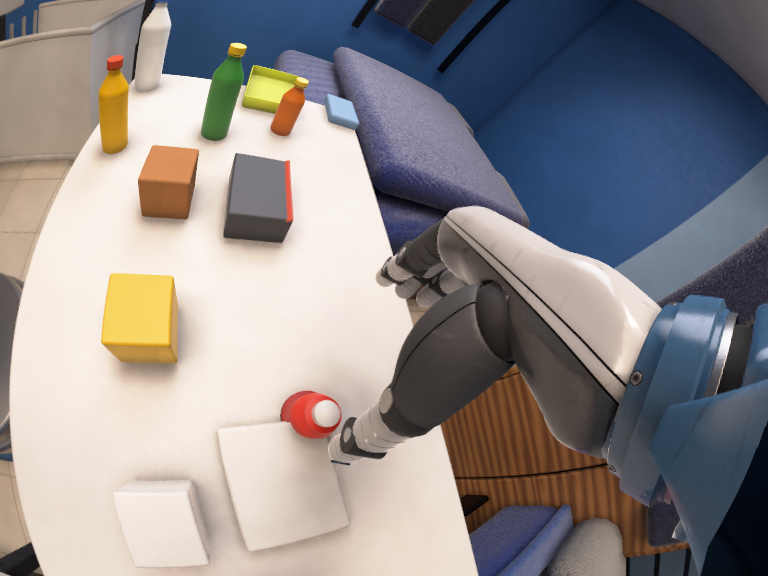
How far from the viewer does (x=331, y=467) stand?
315 millimetres

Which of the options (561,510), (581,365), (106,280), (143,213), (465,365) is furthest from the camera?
(561,510)

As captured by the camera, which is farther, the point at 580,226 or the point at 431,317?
the point at 580,226

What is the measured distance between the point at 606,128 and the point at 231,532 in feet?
8.601

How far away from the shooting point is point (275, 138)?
557 mm

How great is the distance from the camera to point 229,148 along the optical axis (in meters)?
0.474

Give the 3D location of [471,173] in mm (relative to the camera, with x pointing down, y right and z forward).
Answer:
(-510, 389, 1187)

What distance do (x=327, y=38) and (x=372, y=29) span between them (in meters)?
0.310

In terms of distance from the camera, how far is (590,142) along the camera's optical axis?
1584 millimetres

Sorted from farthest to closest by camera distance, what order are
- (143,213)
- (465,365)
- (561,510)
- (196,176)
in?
1. (561,510)
2. (196,176)
3. (143,213)
4. (465,365)

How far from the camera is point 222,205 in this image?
416 millimetres

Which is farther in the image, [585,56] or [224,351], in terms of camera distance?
[585,56]

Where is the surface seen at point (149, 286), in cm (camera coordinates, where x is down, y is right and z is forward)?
(-0.2, -24.6, 23.6)

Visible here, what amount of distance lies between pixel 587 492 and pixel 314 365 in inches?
37.64

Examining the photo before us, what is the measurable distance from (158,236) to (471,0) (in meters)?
2.161

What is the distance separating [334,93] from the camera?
123.9cm

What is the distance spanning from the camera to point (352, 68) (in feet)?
3.838

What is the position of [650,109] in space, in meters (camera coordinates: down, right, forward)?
(-1.245, 1.858, 1.130)

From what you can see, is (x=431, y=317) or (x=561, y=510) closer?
(x=431, y=317)

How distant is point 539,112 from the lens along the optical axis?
6.262 ft

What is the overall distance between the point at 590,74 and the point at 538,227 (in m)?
1.428

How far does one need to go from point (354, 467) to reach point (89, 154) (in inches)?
27.22

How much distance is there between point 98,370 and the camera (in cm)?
21.6
